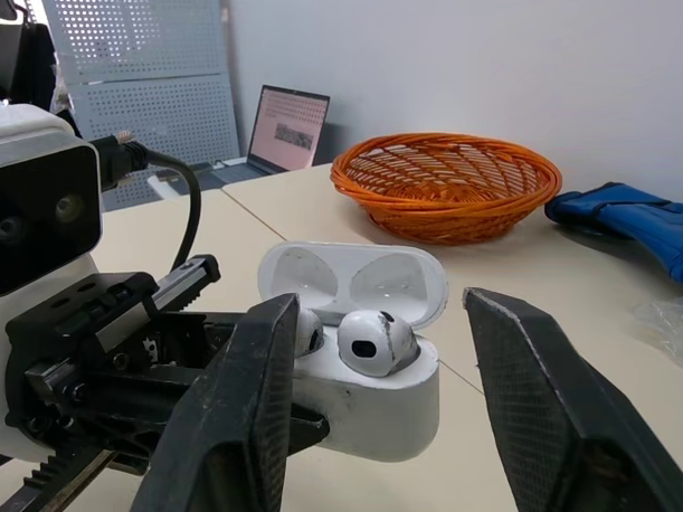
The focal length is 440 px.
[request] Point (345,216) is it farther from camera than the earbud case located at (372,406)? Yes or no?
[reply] yes
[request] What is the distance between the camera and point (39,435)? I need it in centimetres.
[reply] Point (39,435) sits about 13.7 cm away.
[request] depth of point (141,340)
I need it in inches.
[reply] Roughly 6.2 in from the viewpoint.
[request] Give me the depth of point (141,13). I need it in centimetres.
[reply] Close to 132.8 cm.
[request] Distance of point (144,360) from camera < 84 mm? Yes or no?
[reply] no
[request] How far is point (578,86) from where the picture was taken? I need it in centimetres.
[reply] Maybe 60.3 cm.
